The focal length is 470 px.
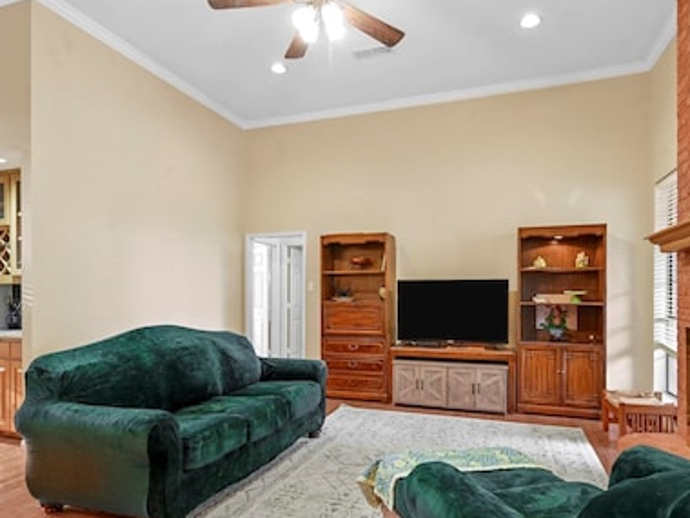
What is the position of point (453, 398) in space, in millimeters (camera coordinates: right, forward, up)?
(1162, 5022, -1528)

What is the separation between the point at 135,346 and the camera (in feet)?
10.5

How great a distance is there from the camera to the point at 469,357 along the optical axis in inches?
198

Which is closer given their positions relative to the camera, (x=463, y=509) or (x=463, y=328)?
(x=463, y=509)

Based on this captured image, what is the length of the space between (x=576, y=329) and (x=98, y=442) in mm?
4719

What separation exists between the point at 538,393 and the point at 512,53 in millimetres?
3448

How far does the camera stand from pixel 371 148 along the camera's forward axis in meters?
6.12

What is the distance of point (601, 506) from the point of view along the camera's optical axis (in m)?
0.95

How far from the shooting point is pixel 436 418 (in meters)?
4.69

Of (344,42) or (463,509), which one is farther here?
(344,42)

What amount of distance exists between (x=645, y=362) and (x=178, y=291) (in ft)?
16.6

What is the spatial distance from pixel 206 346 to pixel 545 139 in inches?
168

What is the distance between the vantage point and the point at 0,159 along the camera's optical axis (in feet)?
13.3

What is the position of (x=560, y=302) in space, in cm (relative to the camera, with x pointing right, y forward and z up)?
(223, 495, -48)

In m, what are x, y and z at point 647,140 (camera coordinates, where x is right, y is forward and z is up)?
(3.14, 5.11, 1.20)

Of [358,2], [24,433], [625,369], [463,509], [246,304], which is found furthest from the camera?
[246,304]

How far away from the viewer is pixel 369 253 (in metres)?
6.01

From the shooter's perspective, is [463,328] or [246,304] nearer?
[463,328]

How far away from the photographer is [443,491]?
1.36m

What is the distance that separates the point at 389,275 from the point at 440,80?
7.40 ft

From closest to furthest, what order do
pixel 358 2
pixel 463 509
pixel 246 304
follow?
pixel 463 509 < pixel 358 2 < pixel 246 304

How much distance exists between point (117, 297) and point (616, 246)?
5.12m

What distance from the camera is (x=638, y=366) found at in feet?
16.2
